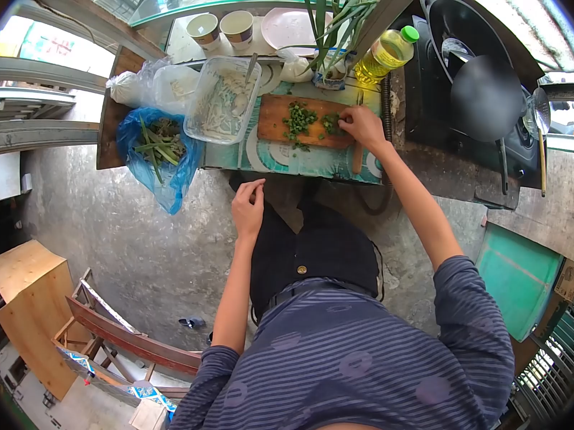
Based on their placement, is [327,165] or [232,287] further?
[327,165]

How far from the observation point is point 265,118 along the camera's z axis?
1.582ft

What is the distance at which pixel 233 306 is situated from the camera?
36.9 cm

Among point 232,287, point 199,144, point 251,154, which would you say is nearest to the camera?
point 232,287

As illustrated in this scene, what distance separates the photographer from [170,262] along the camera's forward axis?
1496mm

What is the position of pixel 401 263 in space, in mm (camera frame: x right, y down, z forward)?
(910, 390, 1558)

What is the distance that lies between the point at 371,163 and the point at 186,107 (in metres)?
0.468

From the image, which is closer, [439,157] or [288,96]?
[288,96]

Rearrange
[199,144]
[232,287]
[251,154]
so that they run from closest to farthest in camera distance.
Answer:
1. [232,287]
2. [199,144]
3. [251,154]

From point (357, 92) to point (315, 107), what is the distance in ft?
0.413

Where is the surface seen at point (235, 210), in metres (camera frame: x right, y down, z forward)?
(-0.106, -0.008, 0.447)

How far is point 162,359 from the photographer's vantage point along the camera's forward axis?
1.212 m

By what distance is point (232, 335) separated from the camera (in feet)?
1.088

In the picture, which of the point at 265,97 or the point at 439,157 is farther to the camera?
the point at 439,157

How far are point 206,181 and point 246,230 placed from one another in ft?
3.277

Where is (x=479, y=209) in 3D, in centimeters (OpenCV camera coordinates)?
(191.9, -4.5, 157.9)

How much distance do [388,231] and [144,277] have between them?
198.5 centimetres

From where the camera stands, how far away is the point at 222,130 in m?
0.496

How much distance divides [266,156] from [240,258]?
25.1cm

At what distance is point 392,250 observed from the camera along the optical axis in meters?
1.521

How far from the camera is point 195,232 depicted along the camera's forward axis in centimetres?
140.4

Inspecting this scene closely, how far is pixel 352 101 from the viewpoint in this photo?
0.486 m

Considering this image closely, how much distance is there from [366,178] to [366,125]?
0.566 ft
